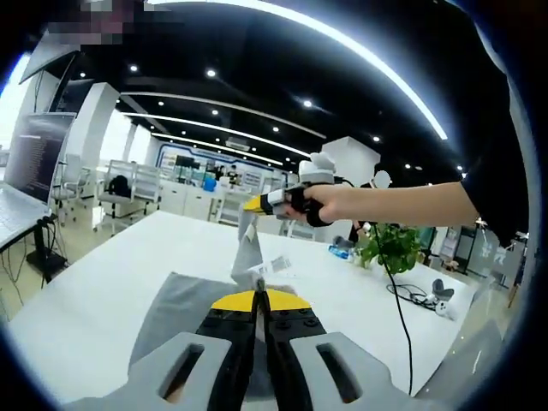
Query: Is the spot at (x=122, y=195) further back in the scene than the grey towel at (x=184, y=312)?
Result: yes
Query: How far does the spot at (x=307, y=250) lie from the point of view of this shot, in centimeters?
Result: 106 centimeters
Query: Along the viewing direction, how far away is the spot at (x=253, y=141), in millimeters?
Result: 5200 millimeters
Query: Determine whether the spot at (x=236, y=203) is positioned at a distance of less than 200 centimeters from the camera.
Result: no
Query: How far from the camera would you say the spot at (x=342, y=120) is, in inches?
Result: 126 inches
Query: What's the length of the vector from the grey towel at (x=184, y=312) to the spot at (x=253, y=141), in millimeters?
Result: 5381 millimeters
